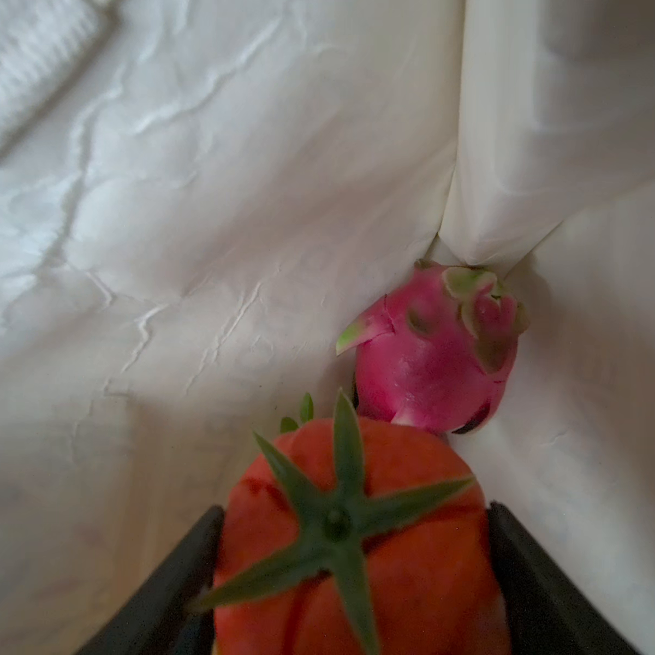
Query: If you set aside whichever of the red ribbed tomato at <360, 555> and the magenta dragon fruit at <435, 363> is farther from the camera, is the magenta dragon fruit at <435, 363> what remains?
Result: no
Query: To bring the camera into contact with one of the red ribbed tomato at <360, 555> or the magenta dragon fruit at <435, 363>, which needs more travel?
Result: the magenta dragon fruit
